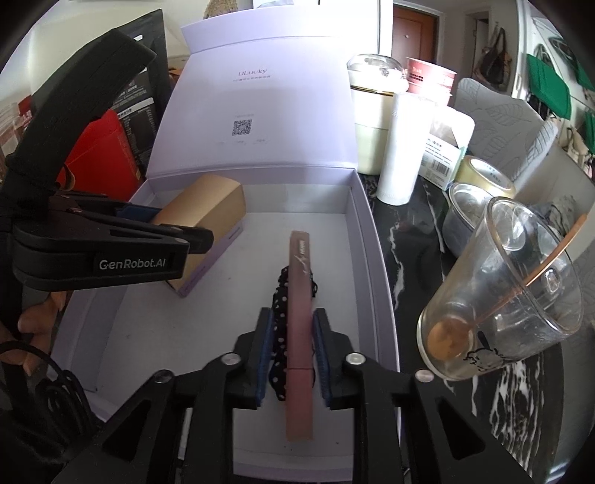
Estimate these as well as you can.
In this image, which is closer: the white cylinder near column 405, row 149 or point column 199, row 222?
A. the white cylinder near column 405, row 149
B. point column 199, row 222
B
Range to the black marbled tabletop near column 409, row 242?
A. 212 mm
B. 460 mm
A
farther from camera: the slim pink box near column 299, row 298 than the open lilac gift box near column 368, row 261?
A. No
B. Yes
A
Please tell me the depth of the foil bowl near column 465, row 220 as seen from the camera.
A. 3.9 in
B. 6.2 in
B
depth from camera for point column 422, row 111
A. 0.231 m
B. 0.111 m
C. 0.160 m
C
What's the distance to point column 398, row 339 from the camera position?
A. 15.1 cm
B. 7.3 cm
A
